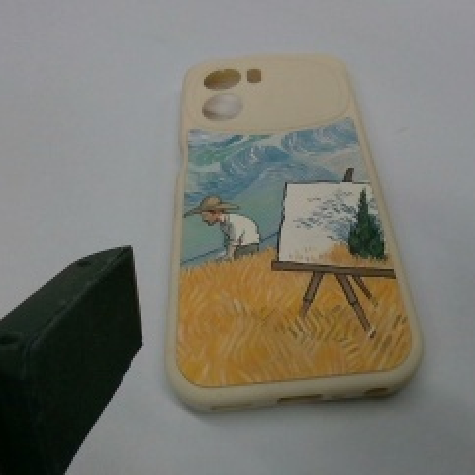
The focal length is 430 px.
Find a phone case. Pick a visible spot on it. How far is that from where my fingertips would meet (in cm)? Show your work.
Where the fingertips would meet: at (323, 270), depth: about 11.2 cm
Phone case: at (295, 331), depth: about 13.5 cm
Ahead = object depth - fingertip depth = 13.5 - 11.2 = 2.3 cm
Right of the fingertips: about -0.7 cm
Down from the fingertips: about 2.1 cm
Straight-line distance = sqrt(ahead^2 + right^2 + down^2) = sqrt(2.3^2 + (-0.7)^2 + 2.1^2) = 3.2 cm
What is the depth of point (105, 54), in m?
0.240
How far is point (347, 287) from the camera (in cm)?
14.3
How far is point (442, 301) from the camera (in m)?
0.154
